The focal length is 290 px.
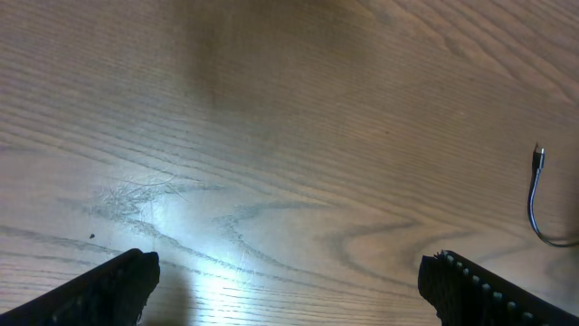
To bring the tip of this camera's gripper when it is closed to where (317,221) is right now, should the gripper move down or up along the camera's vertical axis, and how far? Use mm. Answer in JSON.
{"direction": "down", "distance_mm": 24}

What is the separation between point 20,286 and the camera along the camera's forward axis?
0.238 meters

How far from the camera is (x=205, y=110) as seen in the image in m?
0.248

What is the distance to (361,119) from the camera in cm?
28.6

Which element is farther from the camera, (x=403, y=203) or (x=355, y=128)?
(x=403, y=203)

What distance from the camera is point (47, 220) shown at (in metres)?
0.233

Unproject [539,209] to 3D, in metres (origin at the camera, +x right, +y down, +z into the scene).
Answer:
(0.320, 0.059, 0.375)

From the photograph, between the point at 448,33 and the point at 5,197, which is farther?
the point at 448,33

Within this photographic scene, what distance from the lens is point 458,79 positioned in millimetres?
304

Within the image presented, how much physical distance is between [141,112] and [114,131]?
26 millimetres

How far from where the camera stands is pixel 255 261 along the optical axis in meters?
0.287

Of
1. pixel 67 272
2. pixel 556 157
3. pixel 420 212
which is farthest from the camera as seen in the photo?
pixel 556 157

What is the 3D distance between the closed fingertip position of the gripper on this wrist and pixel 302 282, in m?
0.229

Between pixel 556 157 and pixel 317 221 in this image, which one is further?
pixel 556 157

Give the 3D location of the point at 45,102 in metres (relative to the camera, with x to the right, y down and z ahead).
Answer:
(-0.184, -0.045, 0.217)

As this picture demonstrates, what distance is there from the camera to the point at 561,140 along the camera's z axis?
1.180 feet

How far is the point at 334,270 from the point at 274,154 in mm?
143

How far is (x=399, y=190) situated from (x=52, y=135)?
0.315 m

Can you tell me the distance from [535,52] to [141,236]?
0.447 meters

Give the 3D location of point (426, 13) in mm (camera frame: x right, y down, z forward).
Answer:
(130, -145, 281)

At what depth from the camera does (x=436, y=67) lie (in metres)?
0.295

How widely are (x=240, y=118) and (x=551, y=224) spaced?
42.7cm

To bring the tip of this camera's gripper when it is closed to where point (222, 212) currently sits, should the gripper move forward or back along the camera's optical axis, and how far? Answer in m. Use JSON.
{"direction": "forward", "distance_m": 0.173}

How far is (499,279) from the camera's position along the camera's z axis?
72mm

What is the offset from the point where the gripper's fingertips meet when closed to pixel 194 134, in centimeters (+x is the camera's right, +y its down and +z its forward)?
(-8.1, -5.8, 15.4)

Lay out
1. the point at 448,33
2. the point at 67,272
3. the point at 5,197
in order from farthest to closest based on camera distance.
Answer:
the point at 448,33, the point at 67,272, the point at 5,197

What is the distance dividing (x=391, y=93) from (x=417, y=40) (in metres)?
0.057
